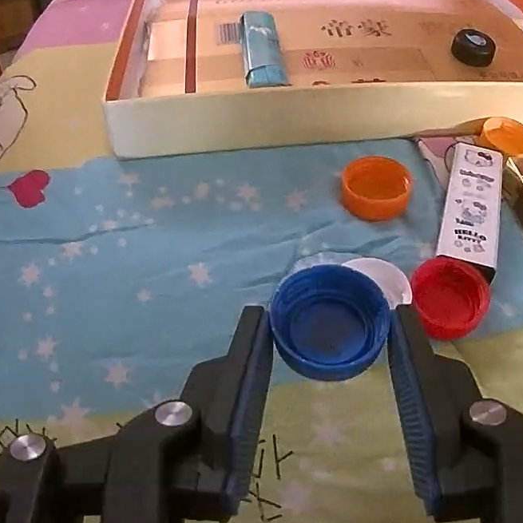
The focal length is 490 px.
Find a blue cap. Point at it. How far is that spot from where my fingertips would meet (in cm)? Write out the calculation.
Where the fingertips would meet: at (332, 321), depth ≈ 13.1 cm
Blue cap: at (330, 314), depth ≈ 12.6 cm
Ahead = object depth - fingertip depth = 12.6 - 13.1 = -0.5 cm
Right of the fingertips ≈ -0.1 cm
Down from the fingertips ≈ -0.3 cm
Total distance = √(ahead² + right² + down²) = √((-0.5)² + (-0.1)² + (-0.3)²) = 0.6 cm
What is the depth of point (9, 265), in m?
0.17
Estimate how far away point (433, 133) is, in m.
0.25
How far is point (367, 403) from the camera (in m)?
0.15
